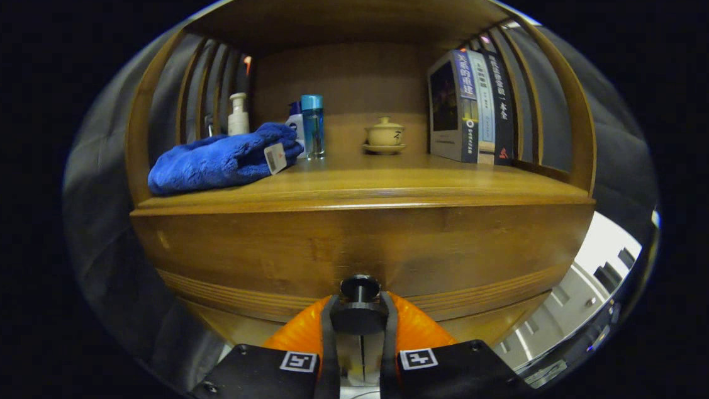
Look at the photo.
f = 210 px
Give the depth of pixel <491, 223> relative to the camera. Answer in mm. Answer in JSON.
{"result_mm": 124}

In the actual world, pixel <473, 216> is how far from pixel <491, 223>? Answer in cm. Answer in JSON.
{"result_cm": 1.9}

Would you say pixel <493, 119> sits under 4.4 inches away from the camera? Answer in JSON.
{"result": false}

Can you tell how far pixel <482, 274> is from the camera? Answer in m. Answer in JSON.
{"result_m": 0.137}

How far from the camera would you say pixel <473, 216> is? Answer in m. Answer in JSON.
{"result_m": 0.123}

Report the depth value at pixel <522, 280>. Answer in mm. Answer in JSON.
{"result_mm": 141}

